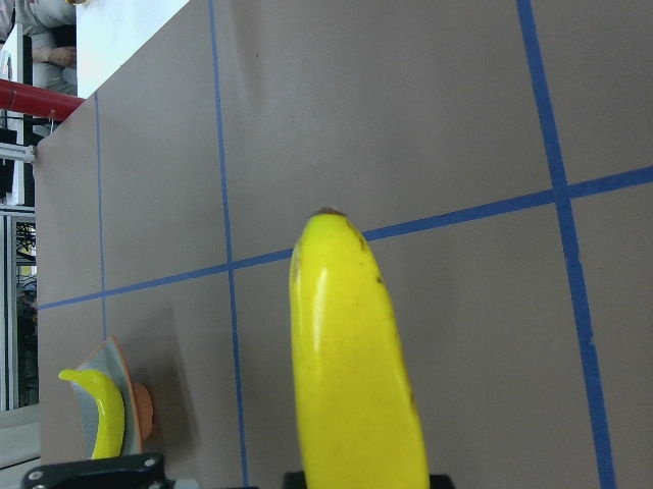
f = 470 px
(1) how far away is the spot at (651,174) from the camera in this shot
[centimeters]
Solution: 29.6cm
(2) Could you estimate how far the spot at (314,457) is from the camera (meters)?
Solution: 0.140m
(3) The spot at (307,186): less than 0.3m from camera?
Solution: No
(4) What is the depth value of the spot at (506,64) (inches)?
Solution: 14.3in
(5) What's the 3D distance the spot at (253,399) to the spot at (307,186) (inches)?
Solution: 10.3in
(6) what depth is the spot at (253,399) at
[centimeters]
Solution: 56.1cm
